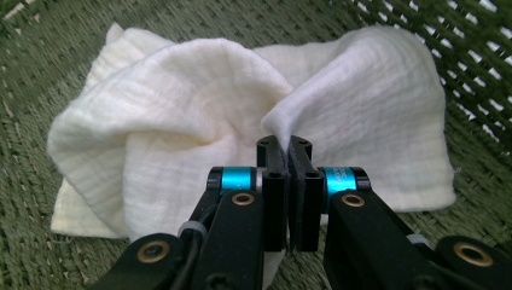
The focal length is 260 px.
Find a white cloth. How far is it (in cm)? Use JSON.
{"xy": [176, 106], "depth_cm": 12.6}
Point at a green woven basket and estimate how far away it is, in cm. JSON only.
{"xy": [52, 30], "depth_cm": 21.1}
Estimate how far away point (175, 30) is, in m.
0.196
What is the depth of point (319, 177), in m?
0.077
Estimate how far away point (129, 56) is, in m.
0.172
